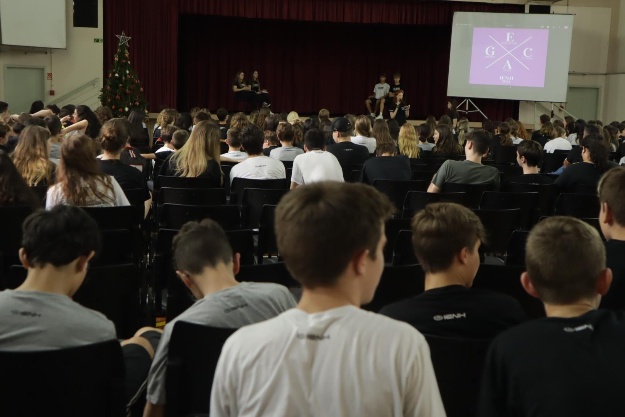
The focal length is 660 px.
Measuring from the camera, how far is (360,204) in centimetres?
136

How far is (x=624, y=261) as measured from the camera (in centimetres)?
250

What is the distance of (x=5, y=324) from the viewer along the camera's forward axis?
194 centimetres

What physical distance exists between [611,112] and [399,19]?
6.06 metres

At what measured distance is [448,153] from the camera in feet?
27.1

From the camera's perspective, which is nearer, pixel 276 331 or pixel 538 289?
pixel 276 331

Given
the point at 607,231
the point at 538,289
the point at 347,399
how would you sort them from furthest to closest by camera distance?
the point at 607,231
the point at 538,289
the point at 347,399

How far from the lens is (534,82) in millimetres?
15133

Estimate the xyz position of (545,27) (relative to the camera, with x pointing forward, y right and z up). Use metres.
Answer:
(15.05, 5.35, 4.13)

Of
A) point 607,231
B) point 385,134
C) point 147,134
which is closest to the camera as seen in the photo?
point 607,231

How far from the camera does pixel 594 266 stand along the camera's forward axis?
1801mm

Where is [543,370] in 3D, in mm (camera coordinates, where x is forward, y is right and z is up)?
(1536, 540, -380)

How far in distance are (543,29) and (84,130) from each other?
36.8ft

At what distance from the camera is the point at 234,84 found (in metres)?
16.5

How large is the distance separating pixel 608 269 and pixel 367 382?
0.92m

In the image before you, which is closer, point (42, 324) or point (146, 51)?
point (42, 324)

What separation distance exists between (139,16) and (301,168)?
1079 cm

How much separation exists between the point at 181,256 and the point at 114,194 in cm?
195

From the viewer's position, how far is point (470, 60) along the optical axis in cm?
1550

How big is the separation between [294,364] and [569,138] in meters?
10.7

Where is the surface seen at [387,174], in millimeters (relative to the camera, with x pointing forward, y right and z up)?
(5930, 674, 305)

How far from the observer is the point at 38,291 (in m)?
2.04

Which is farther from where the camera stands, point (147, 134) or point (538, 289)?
point (147, 134)
